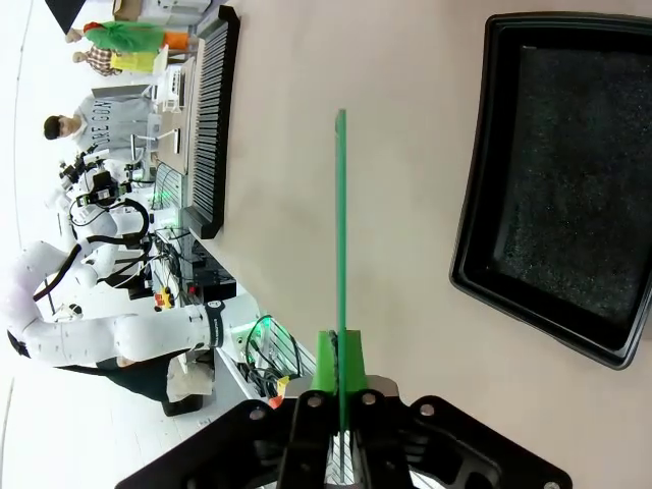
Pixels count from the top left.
Distance between the spot at (93, 418) and the spot at (82, 381) please
Answer in meters. Return JSON.

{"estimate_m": 0.63}

If I'm looking through this camera, how far away is the spot at (424, 253) in meters? Return JSON.

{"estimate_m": 0.31}

Find the real distance, not the image one, between the spot at (83, 380) and the spot at (180, 211). Answer in meters. Return JSON.

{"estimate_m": 2.76}

The spot at (180, 211) vs the spot at (53, 226): is the first one nearer the camera? Return JSON.

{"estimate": true}

